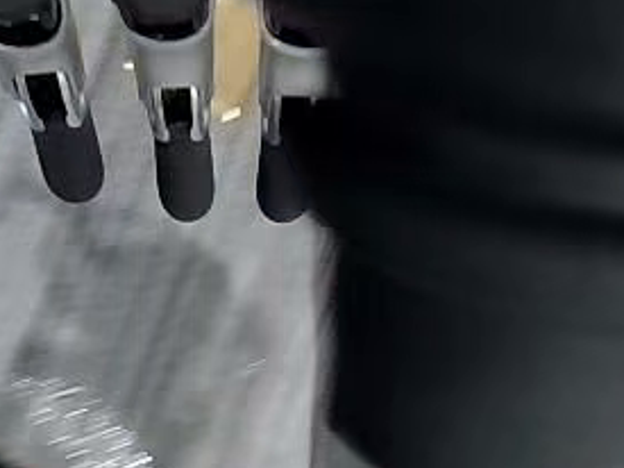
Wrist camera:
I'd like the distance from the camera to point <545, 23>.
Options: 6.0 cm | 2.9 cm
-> 6.0 cm
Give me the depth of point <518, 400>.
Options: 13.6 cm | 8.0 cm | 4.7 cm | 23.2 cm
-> 8.0 cm
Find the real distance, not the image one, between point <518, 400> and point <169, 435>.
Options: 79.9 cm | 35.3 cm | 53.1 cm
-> 53.1 cm
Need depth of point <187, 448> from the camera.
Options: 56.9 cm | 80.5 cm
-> 56.9 cm
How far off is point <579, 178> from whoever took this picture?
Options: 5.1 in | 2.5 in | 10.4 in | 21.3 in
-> 2.5 in
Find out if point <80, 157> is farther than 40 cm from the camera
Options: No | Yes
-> No
